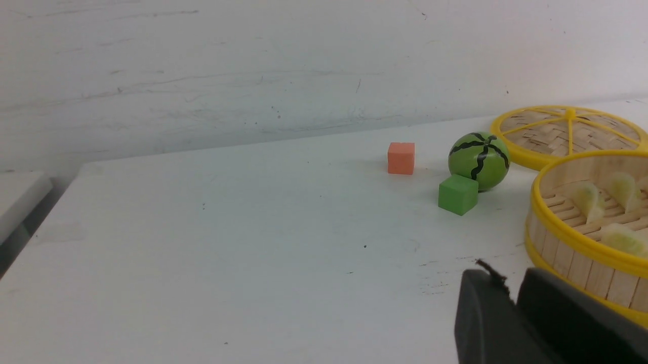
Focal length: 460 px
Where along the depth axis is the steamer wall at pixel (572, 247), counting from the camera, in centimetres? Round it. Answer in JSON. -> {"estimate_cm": 41}
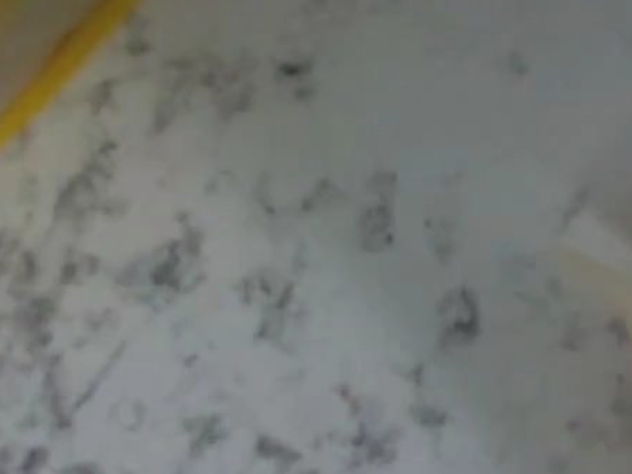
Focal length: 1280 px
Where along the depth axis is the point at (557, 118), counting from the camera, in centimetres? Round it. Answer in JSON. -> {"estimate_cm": 13}
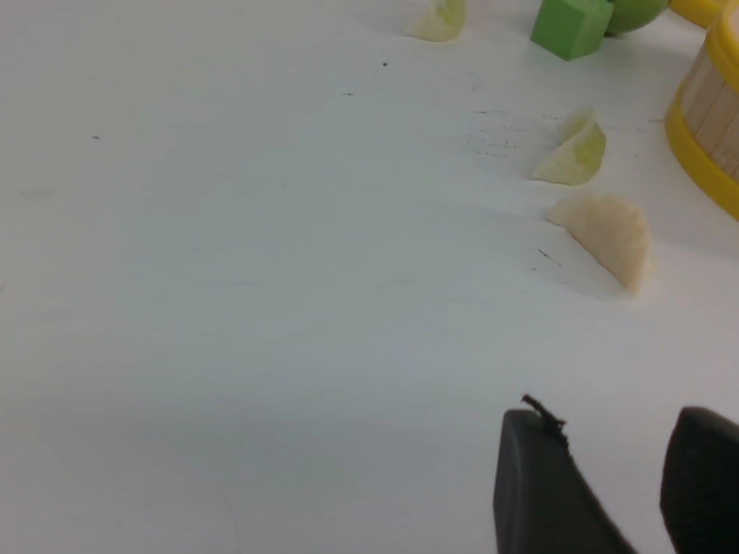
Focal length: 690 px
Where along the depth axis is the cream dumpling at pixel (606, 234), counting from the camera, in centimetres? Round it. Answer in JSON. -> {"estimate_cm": 32}
